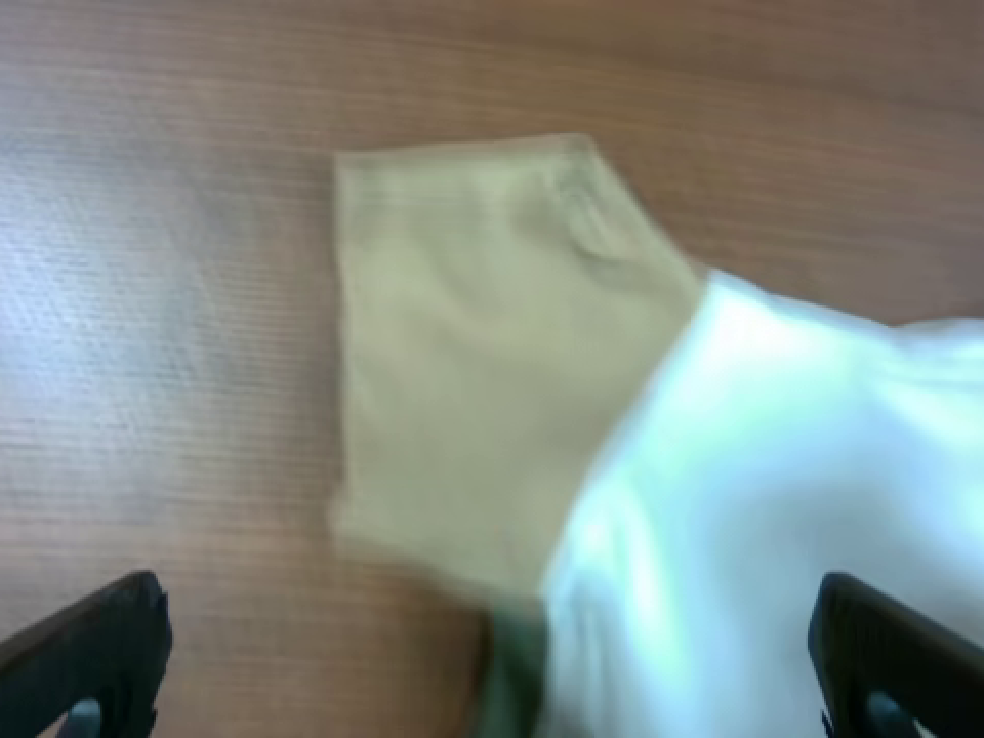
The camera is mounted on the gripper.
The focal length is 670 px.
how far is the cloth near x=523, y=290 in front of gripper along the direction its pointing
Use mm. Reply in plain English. It's 100 mm.
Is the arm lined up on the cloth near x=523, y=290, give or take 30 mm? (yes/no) Yes
